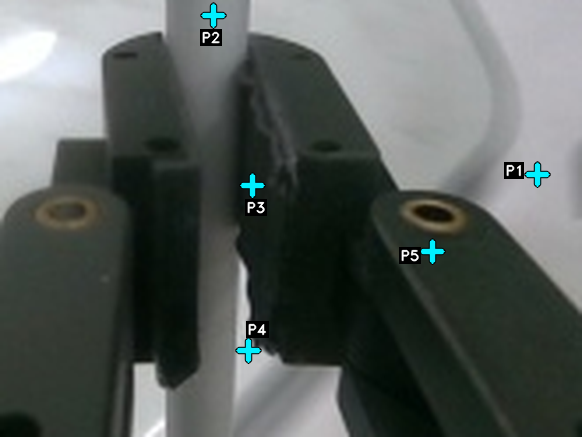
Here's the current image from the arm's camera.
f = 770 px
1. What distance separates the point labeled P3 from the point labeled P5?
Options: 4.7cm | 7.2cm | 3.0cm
3.0cm
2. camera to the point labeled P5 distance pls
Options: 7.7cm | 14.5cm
7.7cm
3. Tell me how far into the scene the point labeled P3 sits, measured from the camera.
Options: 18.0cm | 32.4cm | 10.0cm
10.0cm
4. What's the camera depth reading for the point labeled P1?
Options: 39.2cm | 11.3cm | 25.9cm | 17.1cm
39.2cm
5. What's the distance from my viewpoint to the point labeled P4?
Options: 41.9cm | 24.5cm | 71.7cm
24.5cm
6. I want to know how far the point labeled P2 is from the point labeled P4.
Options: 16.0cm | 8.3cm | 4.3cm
16.0cm
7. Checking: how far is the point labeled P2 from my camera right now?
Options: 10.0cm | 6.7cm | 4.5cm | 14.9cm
10.0cm
